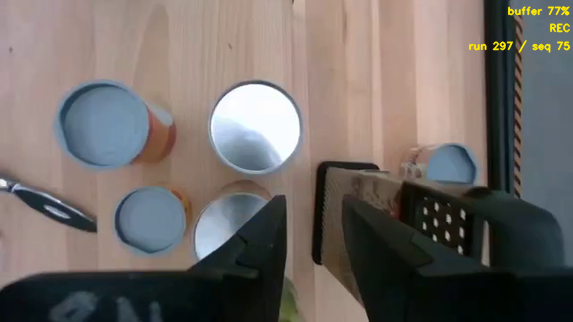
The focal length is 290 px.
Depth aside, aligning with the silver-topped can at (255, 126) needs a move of 3.2 centimetres left and 0.5 centimetres up.
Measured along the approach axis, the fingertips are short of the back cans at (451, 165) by 20.8 centimetres.
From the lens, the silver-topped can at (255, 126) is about 21.0 centimetres away.
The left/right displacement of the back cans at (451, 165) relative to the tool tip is 17.7 centimetres right.
